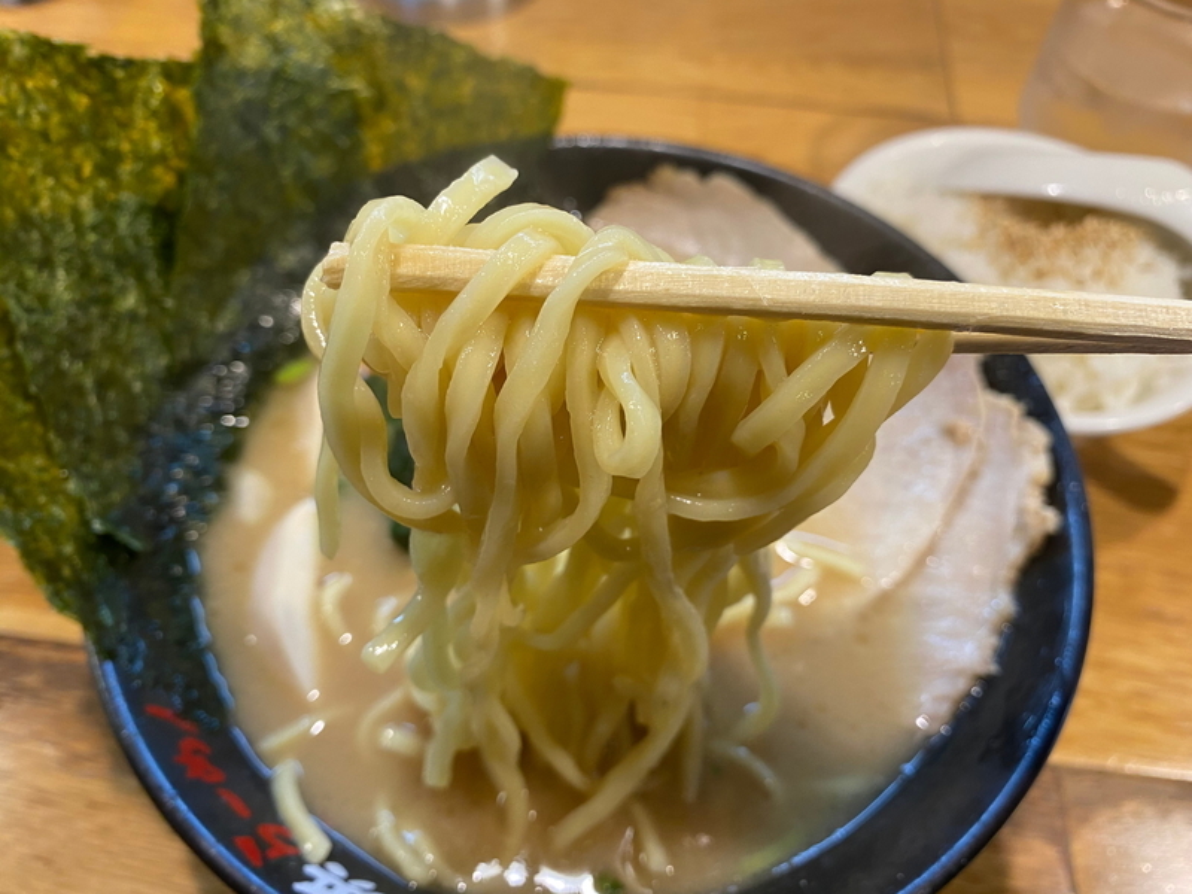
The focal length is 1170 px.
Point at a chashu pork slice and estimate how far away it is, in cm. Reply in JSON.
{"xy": [906, 625], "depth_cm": 21.6}
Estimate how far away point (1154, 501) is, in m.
0.238
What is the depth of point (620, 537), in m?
0.157
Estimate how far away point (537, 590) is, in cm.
18.0
